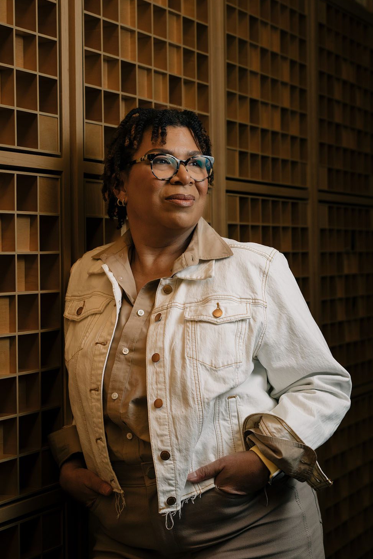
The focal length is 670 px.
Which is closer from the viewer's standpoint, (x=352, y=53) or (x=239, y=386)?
(x=239, y=386)

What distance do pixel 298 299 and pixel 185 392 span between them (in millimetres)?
386

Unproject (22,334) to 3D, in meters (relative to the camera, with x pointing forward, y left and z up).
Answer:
(1.82, 0.45, -0.15)

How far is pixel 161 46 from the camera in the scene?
225 cm

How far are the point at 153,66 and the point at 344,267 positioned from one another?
4.91 feet

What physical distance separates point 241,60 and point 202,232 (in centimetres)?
115

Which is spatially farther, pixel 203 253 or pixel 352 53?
pixel 352 53

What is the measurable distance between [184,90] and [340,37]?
1.23 meters

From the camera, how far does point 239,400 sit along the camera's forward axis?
1659 mm

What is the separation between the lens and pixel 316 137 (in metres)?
3.02

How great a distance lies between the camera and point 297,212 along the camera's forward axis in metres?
2.93

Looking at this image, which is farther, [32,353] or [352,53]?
[352,53]

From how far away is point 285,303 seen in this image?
1.65 m

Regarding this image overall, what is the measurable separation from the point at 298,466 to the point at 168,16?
1558mm

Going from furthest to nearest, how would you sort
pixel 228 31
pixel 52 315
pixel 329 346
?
1. pixel 329 346
2. pixel 228 31
3. pixel 52 315

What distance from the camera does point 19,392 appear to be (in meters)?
1.87

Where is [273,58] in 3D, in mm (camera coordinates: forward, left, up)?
(2778, -366, 928)

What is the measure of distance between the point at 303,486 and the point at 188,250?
2.33 feet

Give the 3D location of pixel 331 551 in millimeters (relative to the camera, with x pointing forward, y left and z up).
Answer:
(2979, -636, -1191)

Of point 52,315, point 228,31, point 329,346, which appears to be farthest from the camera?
point 329,346

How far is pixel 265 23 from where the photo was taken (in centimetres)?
274

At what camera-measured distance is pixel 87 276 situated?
71.7 inches

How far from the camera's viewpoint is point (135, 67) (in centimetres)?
213
